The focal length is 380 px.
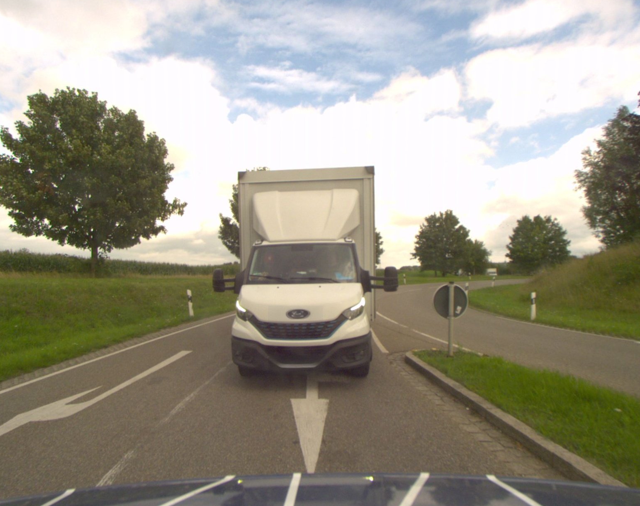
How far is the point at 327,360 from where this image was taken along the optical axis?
5099 millimetres

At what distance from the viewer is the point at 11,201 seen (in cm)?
1815

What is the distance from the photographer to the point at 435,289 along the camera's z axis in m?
34.4

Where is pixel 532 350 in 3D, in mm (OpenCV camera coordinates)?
(4838, 2263, 8811)

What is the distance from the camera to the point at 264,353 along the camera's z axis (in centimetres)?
468

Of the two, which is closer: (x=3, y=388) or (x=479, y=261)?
(x=3, y=388)

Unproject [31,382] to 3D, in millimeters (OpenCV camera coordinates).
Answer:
(-4792, 2145, 5813)

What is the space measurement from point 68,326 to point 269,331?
840 cm

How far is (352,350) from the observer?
5220 millimetres

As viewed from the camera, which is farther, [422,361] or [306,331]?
[422,361]

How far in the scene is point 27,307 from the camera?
976 centimetres

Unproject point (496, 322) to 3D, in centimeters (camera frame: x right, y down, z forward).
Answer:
(667, 267, 1462)

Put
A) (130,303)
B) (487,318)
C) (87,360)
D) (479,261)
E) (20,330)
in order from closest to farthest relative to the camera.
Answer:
(87,360)
(20,330)
(130,303)
(487,318)
(479,261)

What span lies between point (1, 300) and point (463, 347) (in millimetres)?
11910

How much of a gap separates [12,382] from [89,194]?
1644 centimetres

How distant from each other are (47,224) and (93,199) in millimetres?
2933

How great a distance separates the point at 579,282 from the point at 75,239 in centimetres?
2697

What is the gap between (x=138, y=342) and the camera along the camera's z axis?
937 cm

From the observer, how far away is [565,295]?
19.7 metres

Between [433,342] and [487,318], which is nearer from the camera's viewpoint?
[433,342]

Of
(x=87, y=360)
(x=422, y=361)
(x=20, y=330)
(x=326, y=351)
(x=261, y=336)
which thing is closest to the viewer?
(x=261, y=336)

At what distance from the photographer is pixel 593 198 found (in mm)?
27527

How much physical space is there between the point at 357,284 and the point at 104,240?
19270mm
